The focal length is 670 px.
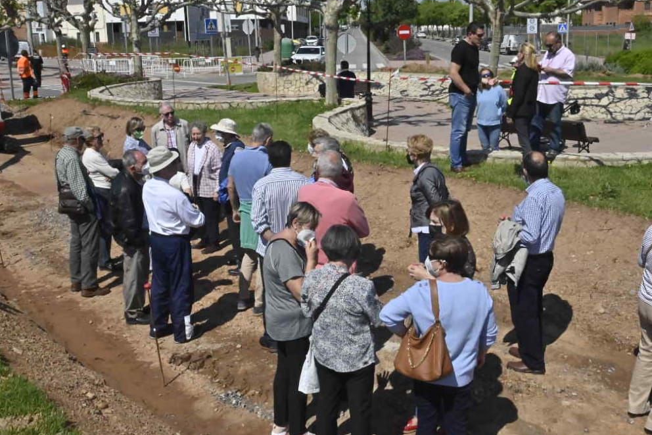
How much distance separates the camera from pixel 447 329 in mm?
3957

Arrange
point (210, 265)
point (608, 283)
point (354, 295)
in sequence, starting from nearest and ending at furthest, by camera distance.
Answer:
point (354, 295), point (608, 283), point (210, 265)

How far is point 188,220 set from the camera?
20.1 feet

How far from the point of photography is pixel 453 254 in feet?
12.6

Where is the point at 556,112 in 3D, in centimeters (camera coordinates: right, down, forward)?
(347, -158, 987)

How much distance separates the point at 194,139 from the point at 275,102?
34.3ft

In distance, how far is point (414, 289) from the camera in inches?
156

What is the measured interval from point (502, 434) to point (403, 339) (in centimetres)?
159

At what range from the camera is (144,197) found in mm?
6150

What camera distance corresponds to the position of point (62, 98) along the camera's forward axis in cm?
2083

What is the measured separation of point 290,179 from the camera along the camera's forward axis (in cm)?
572

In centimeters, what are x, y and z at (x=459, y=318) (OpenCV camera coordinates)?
(79, 60, 394)

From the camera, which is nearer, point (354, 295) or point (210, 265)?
point (354, 295)

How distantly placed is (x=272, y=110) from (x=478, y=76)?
327 inches

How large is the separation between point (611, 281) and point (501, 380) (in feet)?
7.45

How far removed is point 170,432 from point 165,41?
63535mm

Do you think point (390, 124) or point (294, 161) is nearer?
point (294, 161)

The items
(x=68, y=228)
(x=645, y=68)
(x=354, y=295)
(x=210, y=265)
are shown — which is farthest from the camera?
(x=645, y=68)

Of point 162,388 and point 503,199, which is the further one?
point 503,199

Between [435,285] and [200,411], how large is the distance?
8.68 ft

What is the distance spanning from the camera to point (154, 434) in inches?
199

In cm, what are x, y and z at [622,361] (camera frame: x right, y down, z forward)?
(271, 132, 604)

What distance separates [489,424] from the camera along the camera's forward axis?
17.0 ft
